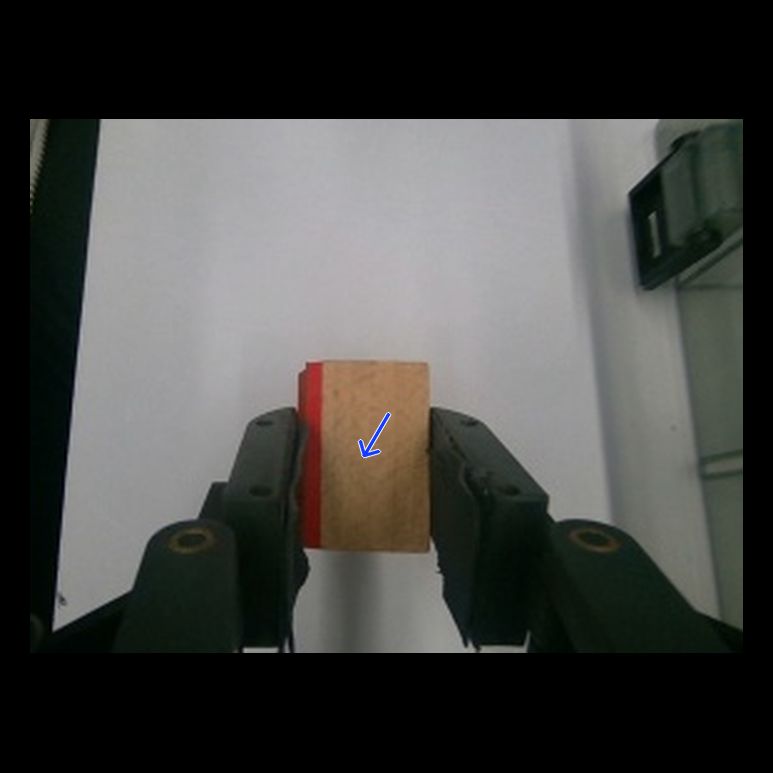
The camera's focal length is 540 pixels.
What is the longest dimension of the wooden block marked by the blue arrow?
I'd guess 3.0 cm.

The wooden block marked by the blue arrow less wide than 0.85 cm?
No.

